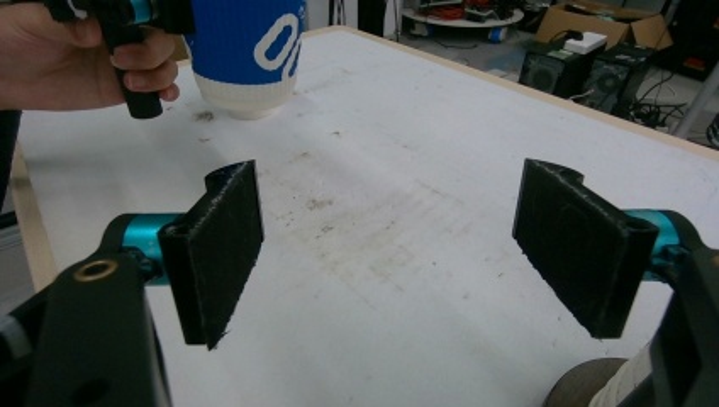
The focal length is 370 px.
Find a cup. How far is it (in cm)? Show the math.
Position in the image: (243, 43)
Edges: (190, 59), (297, 59)
Apparent size = 297 - 190 = 107 px
Actual size ≈ 5.7 cm
Depth = focal length × actual size / apparent size = 370 × 5.7 / 107 = 19.7 cm
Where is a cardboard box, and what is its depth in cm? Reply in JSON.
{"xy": [628, 26], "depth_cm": 203.6}
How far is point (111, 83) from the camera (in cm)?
27.7
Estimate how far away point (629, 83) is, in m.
1.475
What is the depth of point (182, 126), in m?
0.402
